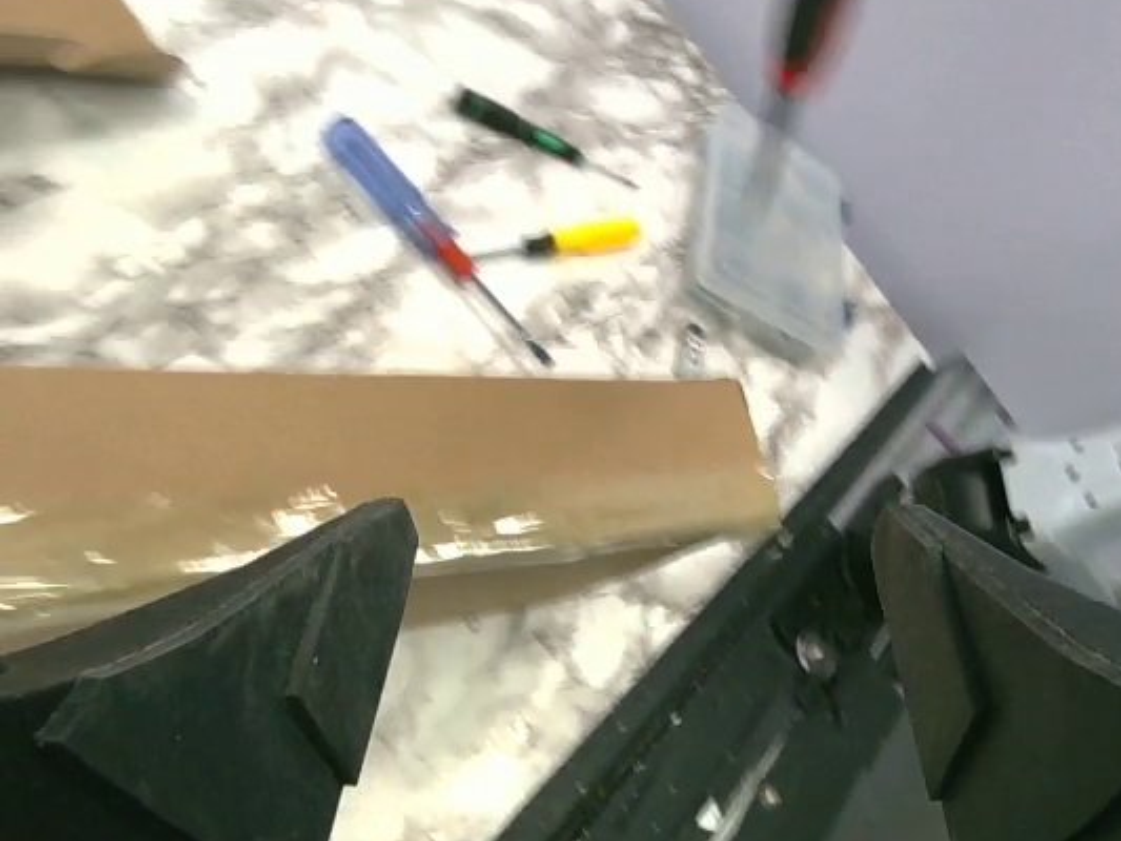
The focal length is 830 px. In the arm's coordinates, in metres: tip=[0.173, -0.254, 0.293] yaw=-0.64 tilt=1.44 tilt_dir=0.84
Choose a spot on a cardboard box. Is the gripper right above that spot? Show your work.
Cardboard box: at (148, 482)
Where the gripper would land: (286, 744)
Error right in the picture ≈ -0.078 m
Error up in the picture ≈ 0.029 m
Picture right, in the arm's axes = (cos(yaw), sin(yaw)) = (cos(-0.64), sin(-0.64)) = (0.802, -0.597)
Picture up, in the arm's axes = (-sin(yaw), cos(yaw)) = (0.597, 0.802)
Move = error right * picture right + error up * picture up = -0.078 * (0.802, -0.597) + 0.029 * (0.597, 0.802) = (-0.045, 0.070) m
Target = tip + move = (0.173, -0.254) + (-0.045, 0.070) = (0.128, -0.184) m
Distance to move = sqrt((-0.045)^2 + 0.070^2) = 0.083 m
Lined up (within 0.02 m)? 0.083 >= 0.02, so no
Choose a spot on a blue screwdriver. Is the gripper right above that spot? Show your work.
Blue screwdriver: at (358, 154)
Where the gripper would land: (286, 744)
Error right in the picture ≈ -0.037 m (measured parallel to the ground, though from here the point appears right of the landing spot)
Error up in the picture ≈ 0.324 m
Picture right, in the arm's axes = (cos(yaw), sin(yaw)) = (cos(-0.64), sin(-0.64)) = (0.802, -0.597)
Picture up, in the arm's axes = (-sin(yaw), cos(yaw)) = (0.597, 0.802)
Move = error right * picture right + error up * picture up = -0.037 * (0.802, -0.597) + 0.324 * (0.597, 0.802) = (0.164, 0.282) m
Target = tip + move = (0.173, -0.254) + (0.164, 0.282) = (0.337, 0.028) m
Distance to move = sqrt(0.164^2 + 0.282^2) = 0.326 m
Lined up (within 0.02 m)? 0.326 >= 0.02, so no
